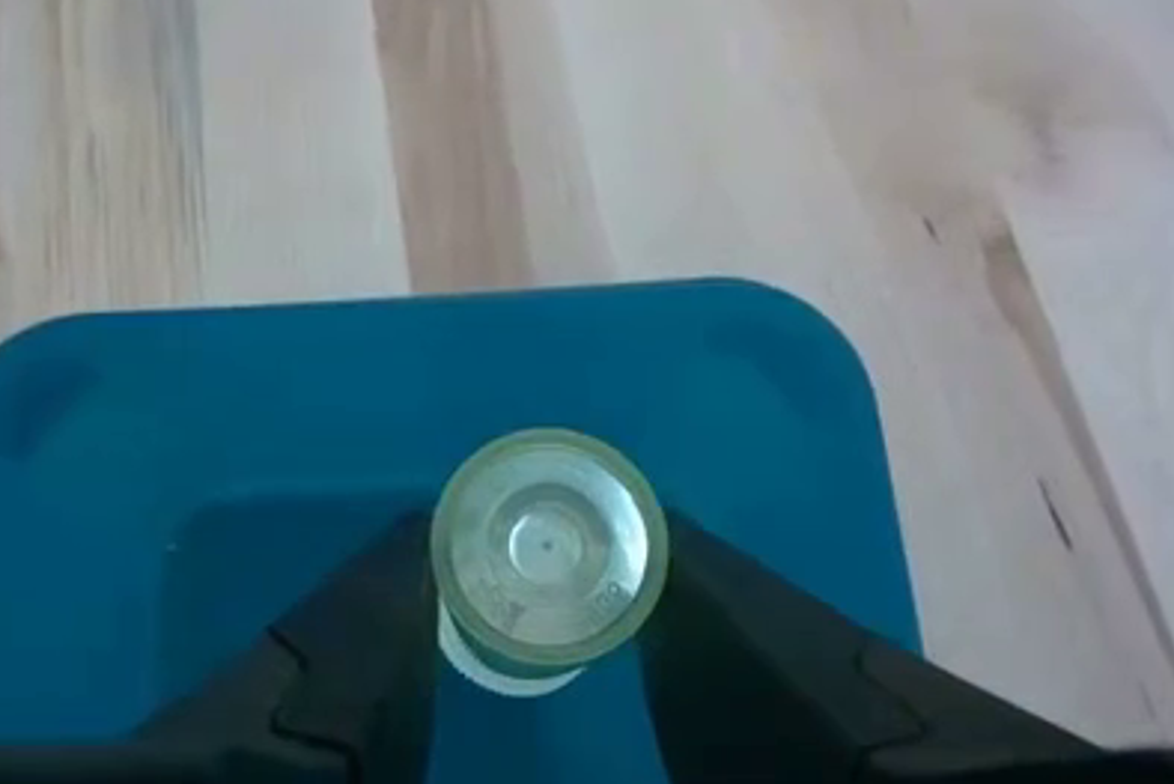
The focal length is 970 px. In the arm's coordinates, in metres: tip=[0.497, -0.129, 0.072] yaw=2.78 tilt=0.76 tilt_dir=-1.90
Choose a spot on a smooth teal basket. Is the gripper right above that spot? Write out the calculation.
Smooth teal basket: at (84, 496)
Going straight down, the gripper lands at: (540, 546)
Offset right in the image ≈ -0.073 m
Offset up in the image ≈ 0.020 m
Image right, in the arm's axes = (cos(yaw), sin(yaw)) = (cos(2.78), sin(2.78)) = (-0.935, 0.354)
Image up, in the arm's axes = (-sin(yaw), cos(yaw)) = (-0.354, -0.935)
Move = offset right · image right + offset up · image up = -0.073 · (-0.935, 0.354) + 0.020 · (-0.354, -0.935) = (0.061, -0.045) m
New position = tip + move = (0.497, -0.129) + (0.061, -0.045) = (0.558, -0.174) m
Length of the move = √(0.061² + (-0.045)²) = 0.076 m
Lined up (within 0.02 m)? 0.076 ≥ 0.02, so no
